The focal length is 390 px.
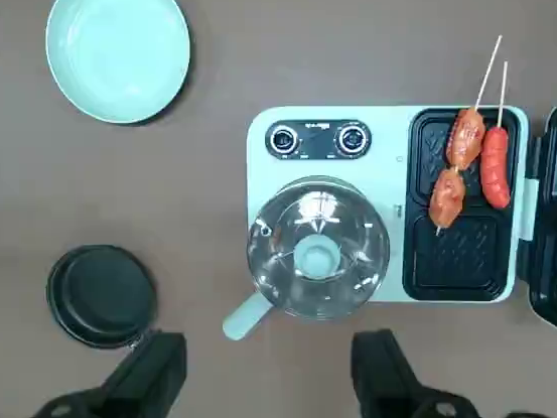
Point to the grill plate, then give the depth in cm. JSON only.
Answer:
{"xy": [459, 257], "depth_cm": 50.4}

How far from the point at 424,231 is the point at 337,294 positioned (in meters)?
0.17

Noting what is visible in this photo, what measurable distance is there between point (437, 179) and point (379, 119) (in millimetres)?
106

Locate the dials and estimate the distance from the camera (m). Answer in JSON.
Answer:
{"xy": [318, 139], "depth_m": 0.496}

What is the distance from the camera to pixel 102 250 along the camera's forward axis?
591 millimetres

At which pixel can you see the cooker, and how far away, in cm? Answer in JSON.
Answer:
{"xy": [384, 185], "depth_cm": 49.7}

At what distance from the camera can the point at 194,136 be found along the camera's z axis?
56.7cm

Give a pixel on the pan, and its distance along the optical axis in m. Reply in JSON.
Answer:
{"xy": [103, 294], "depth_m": 0.610}

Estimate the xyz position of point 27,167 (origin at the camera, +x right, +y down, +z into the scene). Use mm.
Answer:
(-374, -62, 596)

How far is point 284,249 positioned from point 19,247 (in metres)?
0.45

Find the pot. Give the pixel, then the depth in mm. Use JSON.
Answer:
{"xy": [318, 273], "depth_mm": 396}

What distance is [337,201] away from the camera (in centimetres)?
41.1

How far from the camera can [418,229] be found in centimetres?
50.3

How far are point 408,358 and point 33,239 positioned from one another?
1.977ft

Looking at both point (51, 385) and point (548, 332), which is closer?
point (548, 332)

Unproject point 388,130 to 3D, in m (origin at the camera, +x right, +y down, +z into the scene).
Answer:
(0.139, -0.099, 0.486)

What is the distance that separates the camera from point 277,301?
1.426ft

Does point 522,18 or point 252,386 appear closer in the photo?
point 522,18

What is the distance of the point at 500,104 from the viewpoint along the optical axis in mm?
471

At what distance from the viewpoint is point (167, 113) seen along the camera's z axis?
22.26 inches

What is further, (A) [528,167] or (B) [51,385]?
(B) [51,385]

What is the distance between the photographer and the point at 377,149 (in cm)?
49.1
